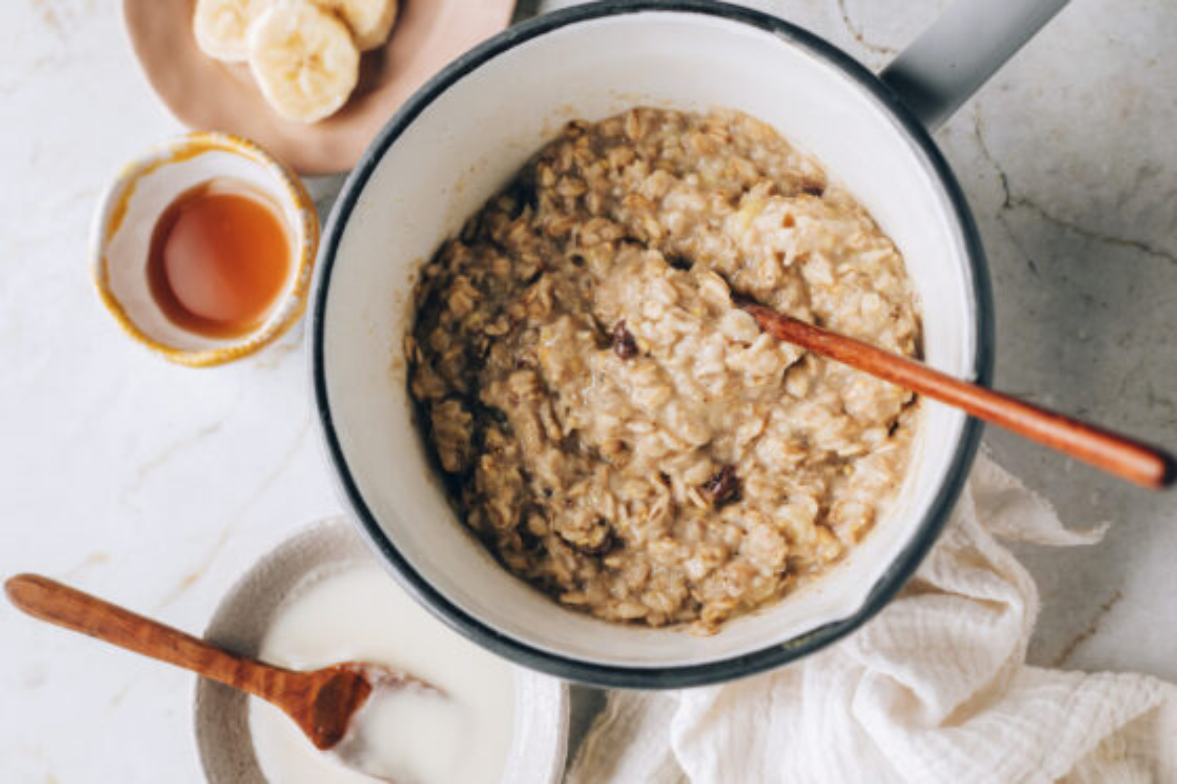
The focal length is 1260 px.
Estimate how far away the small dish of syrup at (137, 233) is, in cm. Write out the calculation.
Opposite edges: (205, 133), (205, 368)
True size ~ 7.5 cm
Apparent size = 368 - 133 = 235 px
Distance = focal length * true size / apparent size = 1260 * 7.5 / 235 = 40.2 cm
